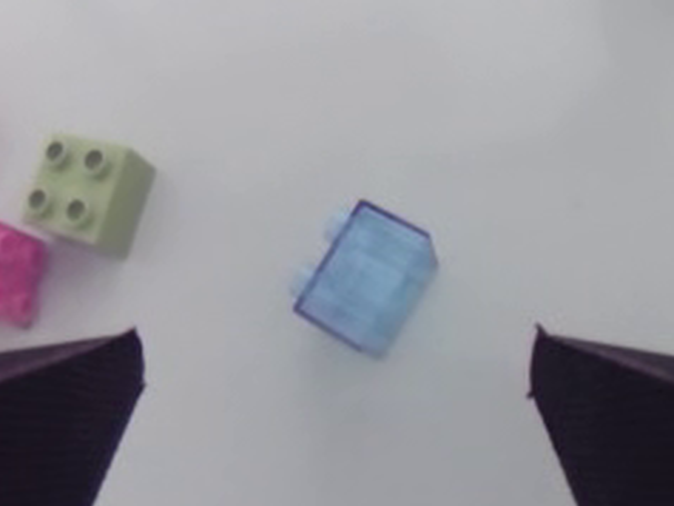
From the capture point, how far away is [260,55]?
0.202 m

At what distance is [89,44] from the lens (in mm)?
220

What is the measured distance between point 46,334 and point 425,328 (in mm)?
121

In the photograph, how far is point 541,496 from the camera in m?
0.155

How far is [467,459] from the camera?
0.162 metres

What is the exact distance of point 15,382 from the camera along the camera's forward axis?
7.0cm

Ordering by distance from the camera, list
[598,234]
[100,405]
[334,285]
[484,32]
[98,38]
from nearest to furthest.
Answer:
1. [100,405]
2. [334,285]
3. [598,234]
4. [484,32]
5. [98,38]

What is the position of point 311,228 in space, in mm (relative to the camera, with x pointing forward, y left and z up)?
(185, 7, 7)

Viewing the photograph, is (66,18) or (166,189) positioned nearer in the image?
(166,189)

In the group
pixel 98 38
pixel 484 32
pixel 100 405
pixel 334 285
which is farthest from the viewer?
pixel 98 38

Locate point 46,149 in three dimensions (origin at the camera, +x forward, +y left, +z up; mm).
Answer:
(184, 90, 31)

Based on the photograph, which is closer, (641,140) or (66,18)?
(641,140)

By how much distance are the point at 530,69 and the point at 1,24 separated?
0.696ft

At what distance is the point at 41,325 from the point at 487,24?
17.4cm

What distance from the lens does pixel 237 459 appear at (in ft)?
0.572

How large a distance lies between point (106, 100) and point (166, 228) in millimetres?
56

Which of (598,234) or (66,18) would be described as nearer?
(598,234)

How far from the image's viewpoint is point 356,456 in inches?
6.62

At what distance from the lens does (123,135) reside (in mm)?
206

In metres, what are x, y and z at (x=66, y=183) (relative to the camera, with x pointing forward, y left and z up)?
(0.183, 0.082, 0.020)

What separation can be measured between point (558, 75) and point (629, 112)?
24 mm

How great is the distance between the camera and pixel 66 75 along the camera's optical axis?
218 millimetres

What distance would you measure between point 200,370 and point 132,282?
0.036m
